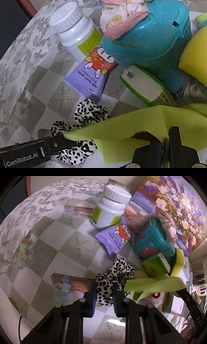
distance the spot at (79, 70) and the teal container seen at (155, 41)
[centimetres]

approx. 14.5cm

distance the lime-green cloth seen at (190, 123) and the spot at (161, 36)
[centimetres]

approx. 8.0cm

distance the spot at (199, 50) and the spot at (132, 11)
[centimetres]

approx. 7.6cm

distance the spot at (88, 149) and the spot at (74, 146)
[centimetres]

approx. 1.8cm

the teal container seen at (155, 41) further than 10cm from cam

yep

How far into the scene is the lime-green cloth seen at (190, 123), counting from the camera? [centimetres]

approx. 13.0cm

